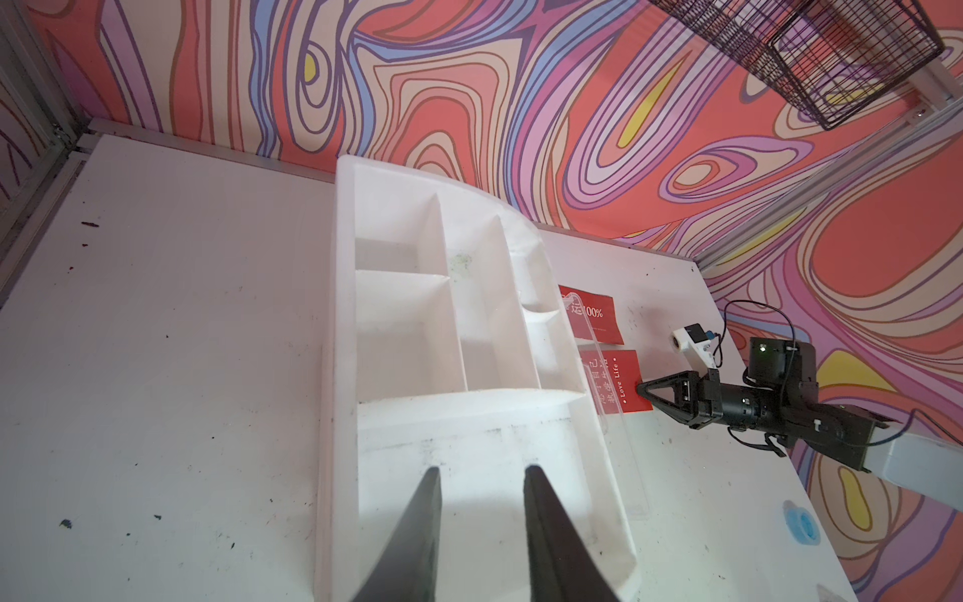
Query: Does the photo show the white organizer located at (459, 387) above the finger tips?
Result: yes
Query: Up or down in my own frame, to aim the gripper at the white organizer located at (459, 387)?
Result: down
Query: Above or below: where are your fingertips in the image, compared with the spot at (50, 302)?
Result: below
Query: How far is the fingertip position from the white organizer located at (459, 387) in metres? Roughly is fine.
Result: approximately 0.08 m
